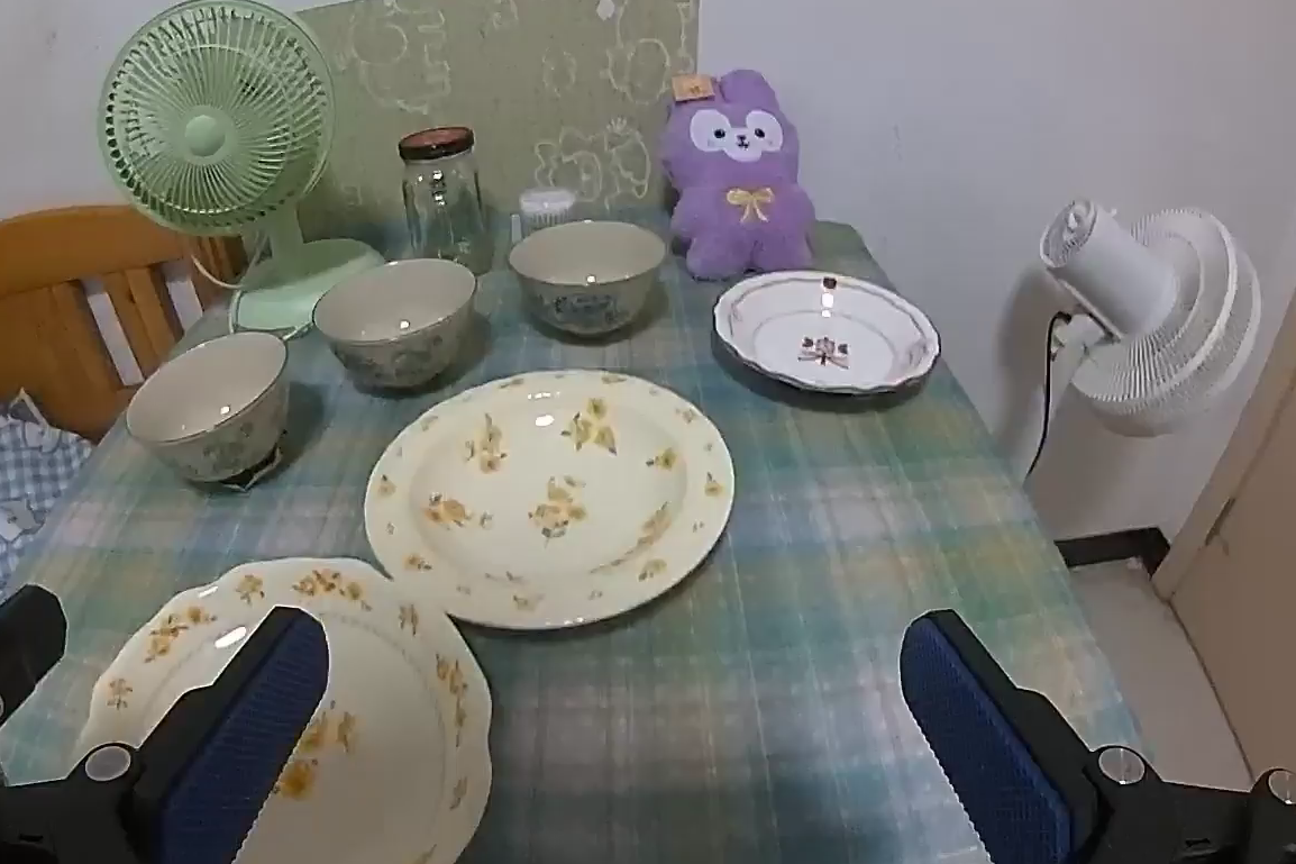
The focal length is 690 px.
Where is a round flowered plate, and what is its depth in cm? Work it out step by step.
Position in the image: (546, 501)
Opposite edges: (372, 544), (728, 455)
Size in pixels = √((728 - 372)² + (544 - 455)²) = 367 px
Physical size ≈ 19.9 cm
Distance from the camera = focal length × physical size / size in pixels = 690 × 19.9 / 367 = 37.4 cm
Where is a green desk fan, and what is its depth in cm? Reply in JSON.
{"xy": [215, 106], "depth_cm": 43.2}
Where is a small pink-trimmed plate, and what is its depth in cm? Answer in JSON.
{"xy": [808, 329], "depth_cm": 54.2}
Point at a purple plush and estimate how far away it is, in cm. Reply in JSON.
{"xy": [745, 212], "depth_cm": 59.8}
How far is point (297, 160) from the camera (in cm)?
49.6
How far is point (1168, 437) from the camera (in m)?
0.961
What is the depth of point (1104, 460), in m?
1.000
